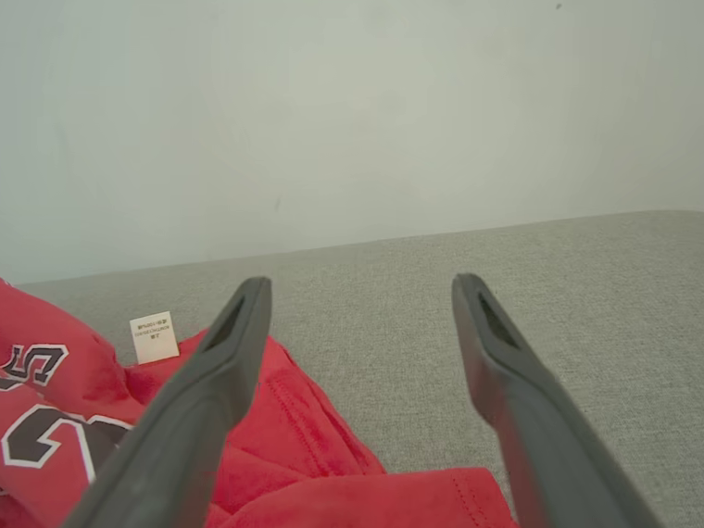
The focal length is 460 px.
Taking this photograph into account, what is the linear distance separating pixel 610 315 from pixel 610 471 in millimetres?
267

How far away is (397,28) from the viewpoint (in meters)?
0.540

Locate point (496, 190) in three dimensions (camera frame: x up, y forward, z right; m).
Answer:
(0.100, 0.605, 0.195)

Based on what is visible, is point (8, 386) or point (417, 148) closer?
point (8, 386)

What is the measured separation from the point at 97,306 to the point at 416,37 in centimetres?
45.2

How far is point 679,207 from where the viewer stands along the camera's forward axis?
1.935ft

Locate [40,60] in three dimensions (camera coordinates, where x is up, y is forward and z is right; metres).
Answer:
(0.258, 0.593, -0.395)

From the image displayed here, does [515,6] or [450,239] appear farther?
[515,6]

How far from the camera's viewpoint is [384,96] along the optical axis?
1.876 feet

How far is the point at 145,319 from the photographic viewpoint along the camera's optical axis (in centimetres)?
31.7

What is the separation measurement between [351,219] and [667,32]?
44.7cm

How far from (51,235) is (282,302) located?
50.9 centimetres

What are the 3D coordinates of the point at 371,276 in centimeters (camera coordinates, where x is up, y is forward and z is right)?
(-1.0, 38.9, 1.7)

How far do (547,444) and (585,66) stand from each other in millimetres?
597

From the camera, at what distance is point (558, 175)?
23.22 inches

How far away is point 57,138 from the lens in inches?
24.82

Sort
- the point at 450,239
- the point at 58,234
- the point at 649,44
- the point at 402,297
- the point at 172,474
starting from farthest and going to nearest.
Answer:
the point at 58,234 → the point at 649,44 → the point at 450,239 → the point at 402,297 → the point at 172,474

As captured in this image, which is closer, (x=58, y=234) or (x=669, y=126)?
(x=669, y=126)

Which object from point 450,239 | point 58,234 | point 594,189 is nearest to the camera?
point 450,239

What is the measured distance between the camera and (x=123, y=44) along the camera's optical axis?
0.577 metres

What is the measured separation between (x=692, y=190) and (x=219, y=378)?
0.702 meters

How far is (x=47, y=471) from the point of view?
187mm

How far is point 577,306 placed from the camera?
0.305m
